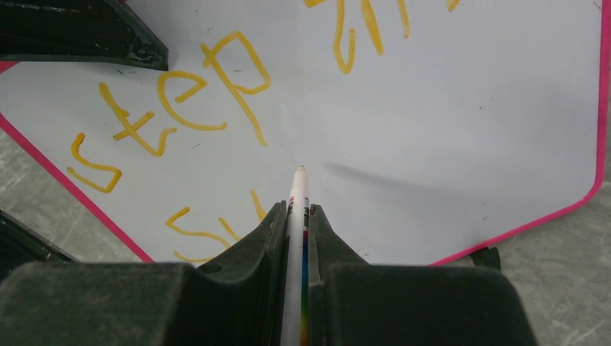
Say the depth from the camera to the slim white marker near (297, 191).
About 6.0 inches
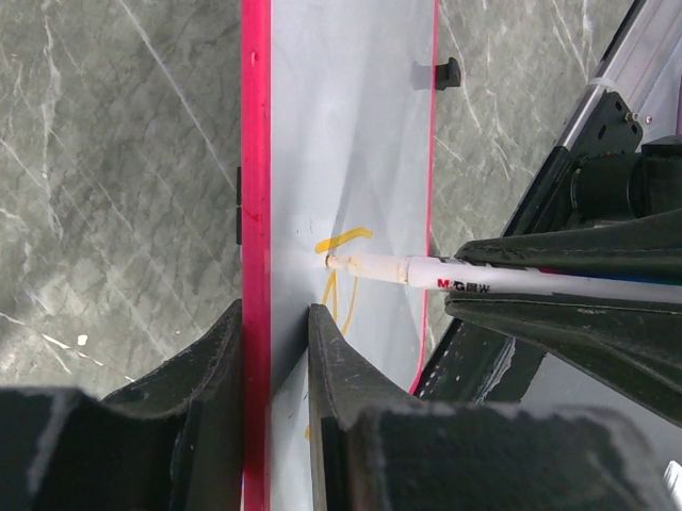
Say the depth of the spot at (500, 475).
About 1.2 inches
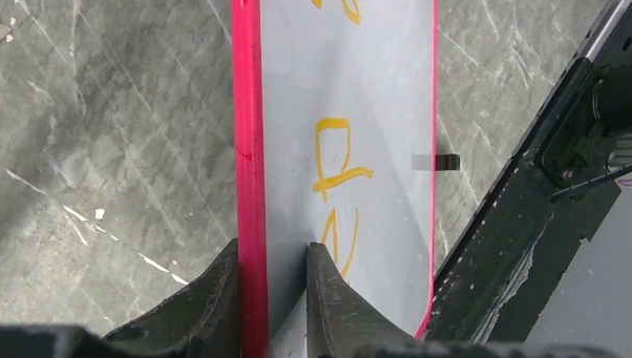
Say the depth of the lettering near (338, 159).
About 6.6 inches
